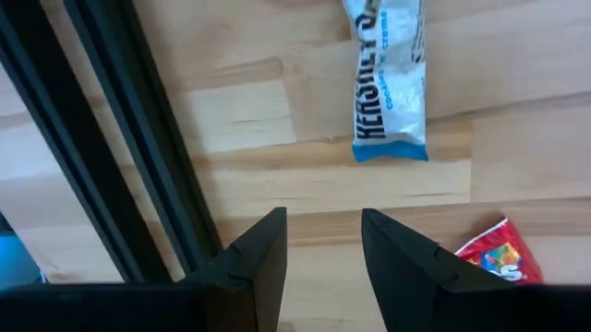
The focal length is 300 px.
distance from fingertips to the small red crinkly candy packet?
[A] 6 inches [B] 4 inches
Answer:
[B]
